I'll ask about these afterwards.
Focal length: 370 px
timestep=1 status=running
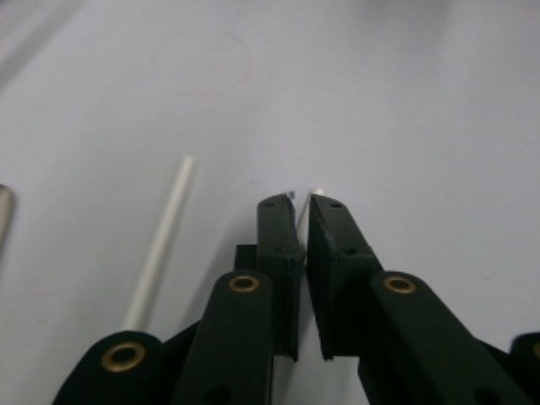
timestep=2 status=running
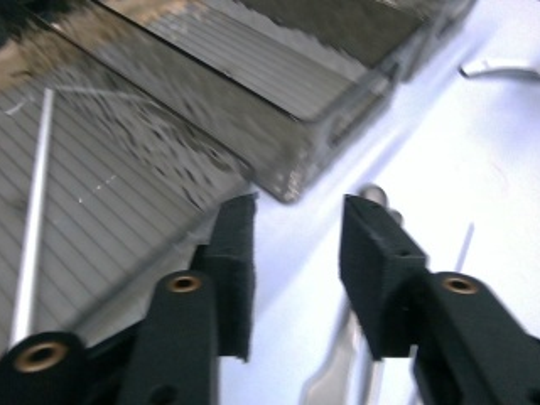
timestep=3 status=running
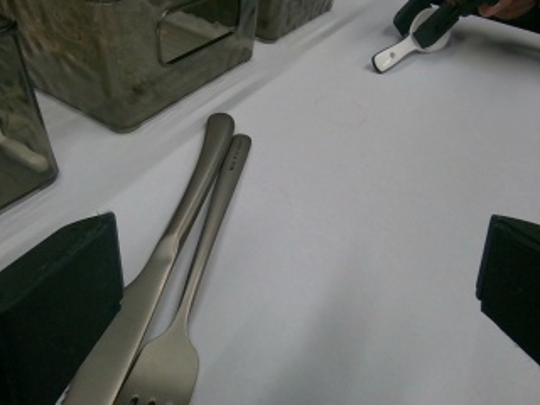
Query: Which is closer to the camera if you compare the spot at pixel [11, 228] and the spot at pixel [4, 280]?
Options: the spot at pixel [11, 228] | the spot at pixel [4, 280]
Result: the spot at pixel [4, 280]
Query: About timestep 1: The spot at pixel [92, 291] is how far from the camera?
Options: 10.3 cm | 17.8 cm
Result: 10.3 cm
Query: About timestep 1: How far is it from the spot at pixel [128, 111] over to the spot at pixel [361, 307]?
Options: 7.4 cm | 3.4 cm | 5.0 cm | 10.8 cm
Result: 10.8 cm
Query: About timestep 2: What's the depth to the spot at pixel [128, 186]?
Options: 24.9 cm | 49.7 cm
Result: 24.9 cm
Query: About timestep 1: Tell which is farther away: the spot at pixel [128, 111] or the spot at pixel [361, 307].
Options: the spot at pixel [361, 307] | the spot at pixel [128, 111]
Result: the spot at pixel [128, 111]
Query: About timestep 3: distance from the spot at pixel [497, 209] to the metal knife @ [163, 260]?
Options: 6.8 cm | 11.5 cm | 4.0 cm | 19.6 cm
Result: 19.6 cm
